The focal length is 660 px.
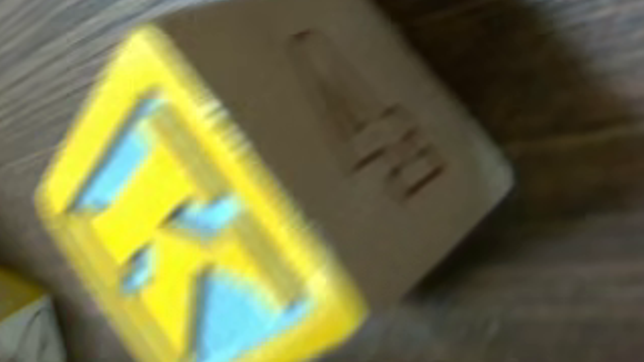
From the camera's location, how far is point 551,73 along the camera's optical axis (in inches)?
2.62

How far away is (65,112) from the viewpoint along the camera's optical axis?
0.363 feet

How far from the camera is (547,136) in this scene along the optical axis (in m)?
0.069

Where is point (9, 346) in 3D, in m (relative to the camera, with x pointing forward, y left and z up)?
(0.129, 0.066, -0.035)

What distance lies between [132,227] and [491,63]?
0.039 m

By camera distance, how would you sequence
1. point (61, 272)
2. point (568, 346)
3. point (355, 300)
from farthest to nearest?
point (61, 272), point (568, 346), point (355, 300)

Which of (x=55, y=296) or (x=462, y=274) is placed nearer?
(x=462, y=274)

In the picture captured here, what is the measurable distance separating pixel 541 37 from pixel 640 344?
0.032 metres

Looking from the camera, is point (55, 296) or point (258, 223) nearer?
point (258, 223)

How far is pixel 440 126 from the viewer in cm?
6.7

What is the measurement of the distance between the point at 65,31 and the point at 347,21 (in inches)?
2.27

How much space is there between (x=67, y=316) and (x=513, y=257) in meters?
0.099

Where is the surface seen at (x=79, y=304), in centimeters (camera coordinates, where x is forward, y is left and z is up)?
(13.1, 5.1, -2.6)

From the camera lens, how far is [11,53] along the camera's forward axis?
114mm

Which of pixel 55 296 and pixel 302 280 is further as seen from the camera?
pixel 55 296

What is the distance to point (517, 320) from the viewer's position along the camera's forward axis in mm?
77

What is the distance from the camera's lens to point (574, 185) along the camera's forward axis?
69 millimetres

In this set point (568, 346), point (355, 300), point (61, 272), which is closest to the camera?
point (355, 300)

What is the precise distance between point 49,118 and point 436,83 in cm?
7.5

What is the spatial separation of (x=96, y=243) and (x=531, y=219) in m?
0.045

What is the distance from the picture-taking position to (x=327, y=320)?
51 millimetres

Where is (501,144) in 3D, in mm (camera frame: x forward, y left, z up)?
(72, -18, 4)

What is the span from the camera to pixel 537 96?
0.068 meters
